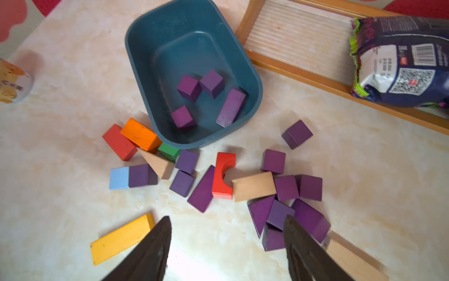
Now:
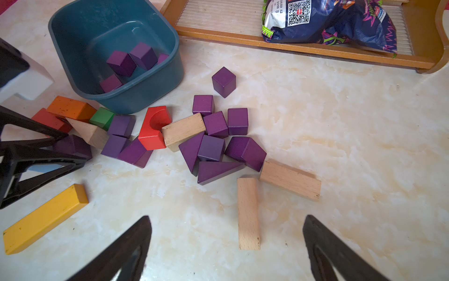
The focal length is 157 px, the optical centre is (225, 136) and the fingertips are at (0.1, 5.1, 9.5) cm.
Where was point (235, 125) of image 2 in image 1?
[308, 196]
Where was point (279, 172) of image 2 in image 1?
[344, 255]
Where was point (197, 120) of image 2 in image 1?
[268, 181]
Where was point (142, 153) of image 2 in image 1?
[209, 200]
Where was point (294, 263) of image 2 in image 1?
out of view
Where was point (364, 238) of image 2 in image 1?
out of view
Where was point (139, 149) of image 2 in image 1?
[208, 196]
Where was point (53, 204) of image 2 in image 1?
[129, 230]
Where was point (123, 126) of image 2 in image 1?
[190, 163]
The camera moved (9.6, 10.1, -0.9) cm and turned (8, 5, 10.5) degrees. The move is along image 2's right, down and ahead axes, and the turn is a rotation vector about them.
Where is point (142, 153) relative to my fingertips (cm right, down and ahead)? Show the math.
Match in image 1: (209, 200)
Lens distortion: small
Without the rotation = (209, 200) rotated by (-8, -5, -10.5) degrees = (208, 231)
Parallax in y = 231 - 153 = 78 px
Pixels from centre = 231 - 136 = 95 px
Depth = (focal length * move down - pixels from centre * move ahead) / parallax = (157 * 10.1 - 95 * (-0.9)) / 78 = (1585.7 - (-85.5)) / 78 = 1671.2 / 78 = 21.4 cm
Right of the camera = (x - centre x) * depth / focal length = (142 - 225) * 21.4 / 157 = -11.3 cm
Down from the camera = (y - centre y) * depth / focal length = (153 - 136) * 21.4 / 157 = 2.3 cm
Offset = (right, down, depth) - fingertips = (-11.3, 2.3, 21.4) - (0.1, 5.1, 9.5) = (-11.4, -2.8, 11.9) cm
If I closed now, would that point be between the fingertips? no
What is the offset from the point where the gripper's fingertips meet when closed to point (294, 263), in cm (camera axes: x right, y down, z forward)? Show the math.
Match in image 1: out of view, so can't triangulate
Estimated depth ≈ 18.3 cm
Right of the camera ≈ 8.1 cm
Down from the camera ≈ 13.8 cm
Offset = (right, down, depth) - fingertips = (8.1, 13.8, 18.3) - (0.1, 5.1, 9.5) = (8.0, 8.7, 8.8) cm
If I closed now, would that point be between the fingertips? no
